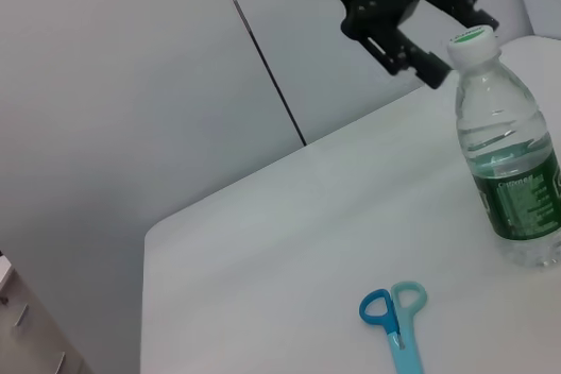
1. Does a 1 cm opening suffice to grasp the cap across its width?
no
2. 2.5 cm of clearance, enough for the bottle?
no
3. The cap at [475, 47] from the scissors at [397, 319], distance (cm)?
20.3 cm
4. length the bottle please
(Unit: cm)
17.8 cm
